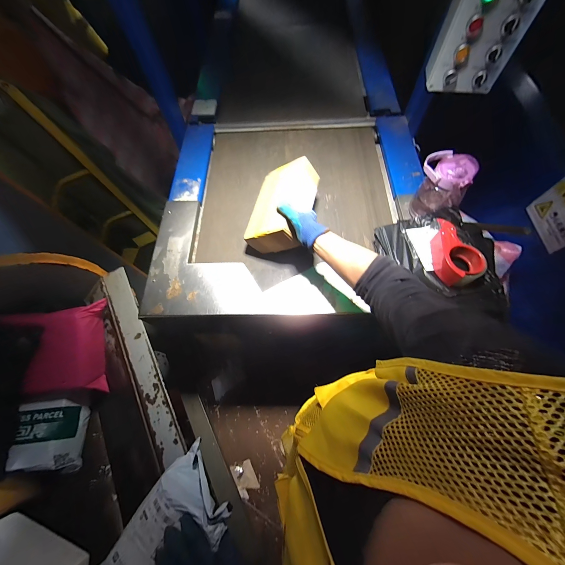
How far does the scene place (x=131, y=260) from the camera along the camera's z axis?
168.3cm

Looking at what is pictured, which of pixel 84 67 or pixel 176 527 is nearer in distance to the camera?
pixel 176 527

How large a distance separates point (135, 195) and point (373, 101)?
1.272m

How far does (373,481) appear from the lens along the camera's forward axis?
8.48 inches

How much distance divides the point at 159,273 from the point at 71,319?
21.3cm

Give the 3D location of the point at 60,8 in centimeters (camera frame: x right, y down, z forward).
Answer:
(-122.0, -150.6, 133.8)

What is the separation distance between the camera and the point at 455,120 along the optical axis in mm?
769

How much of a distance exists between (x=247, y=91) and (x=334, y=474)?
54.79 inches

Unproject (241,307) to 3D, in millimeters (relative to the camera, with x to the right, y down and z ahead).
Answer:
(-106, 65, 635)

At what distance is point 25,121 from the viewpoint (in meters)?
0.955

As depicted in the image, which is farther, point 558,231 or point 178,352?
point 178,352

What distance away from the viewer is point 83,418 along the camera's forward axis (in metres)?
0.616

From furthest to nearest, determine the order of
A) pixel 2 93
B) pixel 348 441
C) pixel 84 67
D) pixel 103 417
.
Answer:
pixel 84 67
pixel 2 93
pixel 103 417
pixel 348 441

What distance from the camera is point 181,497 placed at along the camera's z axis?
1.401ft

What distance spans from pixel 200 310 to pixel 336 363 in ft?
3.492

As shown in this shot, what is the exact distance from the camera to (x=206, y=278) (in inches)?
26.37

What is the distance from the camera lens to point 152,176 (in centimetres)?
161.8

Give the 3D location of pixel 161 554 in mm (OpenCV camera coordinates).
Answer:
(-200, 450, 403)

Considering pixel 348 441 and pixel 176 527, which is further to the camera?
pixel 176 527

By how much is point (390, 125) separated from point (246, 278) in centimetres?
79.6

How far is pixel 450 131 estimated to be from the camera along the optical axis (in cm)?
80.6

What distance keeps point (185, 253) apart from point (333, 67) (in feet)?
3.649

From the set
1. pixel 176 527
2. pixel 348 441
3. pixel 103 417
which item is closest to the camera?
pixel 348 441
